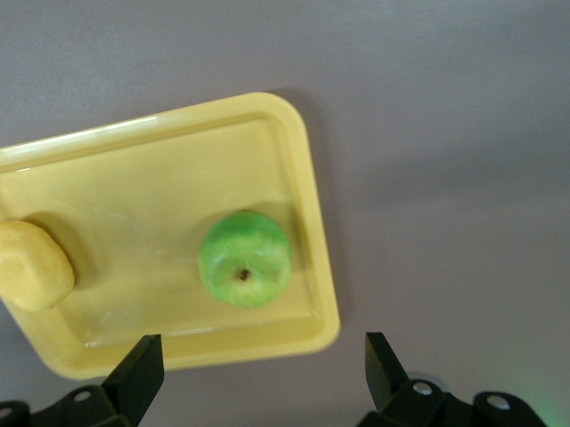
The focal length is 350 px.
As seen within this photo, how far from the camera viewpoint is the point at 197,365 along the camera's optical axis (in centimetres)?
37.8

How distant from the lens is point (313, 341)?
356 millimetres

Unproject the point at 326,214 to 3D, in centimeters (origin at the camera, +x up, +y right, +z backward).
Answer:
(0.0, 3.7, -32.7)

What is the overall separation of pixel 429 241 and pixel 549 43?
185 millimetres

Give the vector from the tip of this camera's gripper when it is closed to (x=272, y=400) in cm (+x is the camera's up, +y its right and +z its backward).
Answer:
(-17.7, -0.7, -27.3)

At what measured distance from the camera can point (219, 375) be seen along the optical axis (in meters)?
0.420

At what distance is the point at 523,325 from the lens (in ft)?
1.227

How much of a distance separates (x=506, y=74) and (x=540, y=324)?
0.893ft

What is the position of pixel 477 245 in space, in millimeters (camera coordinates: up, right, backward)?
(-31, 187, -336)

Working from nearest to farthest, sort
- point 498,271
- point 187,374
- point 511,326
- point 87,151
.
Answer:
point 87,151 → point 498,271 → point 511,326 → point 187,374

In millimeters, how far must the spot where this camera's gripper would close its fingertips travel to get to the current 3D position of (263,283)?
114

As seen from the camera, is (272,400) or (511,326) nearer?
(511,326)

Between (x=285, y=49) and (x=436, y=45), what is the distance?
0.118 meters

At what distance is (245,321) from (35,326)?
21.3cm

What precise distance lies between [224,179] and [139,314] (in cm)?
19.3

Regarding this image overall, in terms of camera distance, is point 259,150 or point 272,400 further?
point 272,400

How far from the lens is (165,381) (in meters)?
0.428

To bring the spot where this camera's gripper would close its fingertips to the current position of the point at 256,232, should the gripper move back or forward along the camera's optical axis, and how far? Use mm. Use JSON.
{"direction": "forward", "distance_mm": 110}

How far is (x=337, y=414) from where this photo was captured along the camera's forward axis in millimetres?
443

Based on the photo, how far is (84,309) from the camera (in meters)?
0.381

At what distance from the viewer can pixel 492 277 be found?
0.350 metres

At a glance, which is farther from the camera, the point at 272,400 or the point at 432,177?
the point at 272,400

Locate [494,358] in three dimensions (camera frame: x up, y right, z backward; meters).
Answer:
(-0.166, 0.240, -0.395)

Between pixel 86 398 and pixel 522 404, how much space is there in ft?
0.412

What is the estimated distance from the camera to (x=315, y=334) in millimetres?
357

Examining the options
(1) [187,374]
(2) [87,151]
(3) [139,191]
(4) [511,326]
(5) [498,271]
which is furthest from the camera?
(1) [187,374]

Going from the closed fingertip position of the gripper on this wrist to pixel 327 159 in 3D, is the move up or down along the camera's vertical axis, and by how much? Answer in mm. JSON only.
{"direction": "up", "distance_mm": 109}
